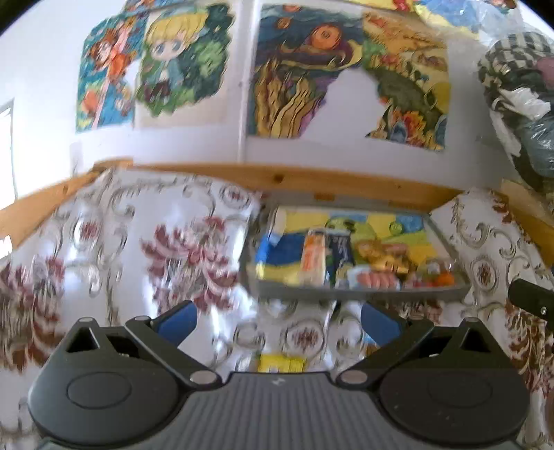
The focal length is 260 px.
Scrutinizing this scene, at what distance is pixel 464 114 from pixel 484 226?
1.228 feet

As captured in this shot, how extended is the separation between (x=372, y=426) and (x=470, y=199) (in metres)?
0.596

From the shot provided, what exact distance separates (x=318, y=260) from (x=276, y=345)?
0.135m

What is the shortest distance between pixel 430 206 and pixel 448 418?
64.1 centimetres

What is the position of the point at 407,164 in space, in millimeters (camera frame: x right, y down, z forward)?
(337, -200, 598)

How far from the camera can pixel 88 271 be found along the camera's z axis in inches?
11.52

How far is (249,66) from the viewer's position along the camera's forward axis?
1.675 ft

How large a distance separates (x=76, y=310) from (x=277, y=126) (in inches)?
21.76

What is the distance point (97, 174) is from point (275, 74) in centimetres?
48.1

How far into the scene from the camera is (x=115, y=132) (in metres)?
0.567

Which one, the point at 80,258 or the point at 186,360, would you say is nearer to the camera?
the point at 186,360

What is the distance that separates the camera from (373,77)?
512mm

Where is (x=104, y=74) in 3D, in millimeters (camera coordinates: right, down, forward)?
(-508, -482, 496)

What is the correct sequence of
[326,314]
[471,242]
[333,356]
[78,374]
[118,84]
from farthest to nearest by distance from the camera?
[118,84], [471,242], [326,314], [333,356], [78,374]

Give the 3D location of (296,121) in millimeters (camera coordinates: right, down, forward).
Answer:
(40, -285, 568)

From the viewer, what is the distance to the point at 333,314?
35.6 centimetres

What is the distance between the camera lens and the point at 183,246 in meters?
0.377

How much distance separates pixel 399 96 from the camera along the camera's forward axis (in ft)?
1.728

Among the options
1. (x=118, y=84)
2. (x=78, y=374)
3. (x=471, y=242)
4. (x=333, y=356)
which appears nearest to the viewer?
(x=78, y=374)

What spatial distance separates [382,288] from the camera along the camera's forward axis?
0.341 metres

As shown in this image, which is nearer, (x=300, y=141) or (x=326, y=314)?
(x=326, y=314)

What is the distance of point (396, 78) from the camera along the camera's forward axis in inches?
19.86

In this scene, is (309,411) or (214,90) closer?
(309,411)
